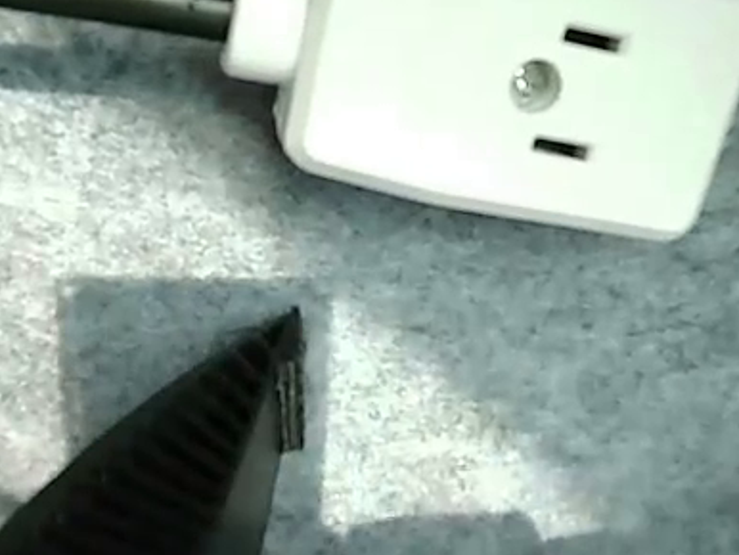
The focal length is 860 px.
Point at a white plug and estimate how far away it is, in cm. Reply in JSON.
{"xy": [508, 73], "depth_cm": 8.9}
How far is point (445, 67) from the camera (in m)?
0.088
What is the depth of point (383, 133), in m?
0.090
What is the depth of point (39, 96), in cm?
11.0
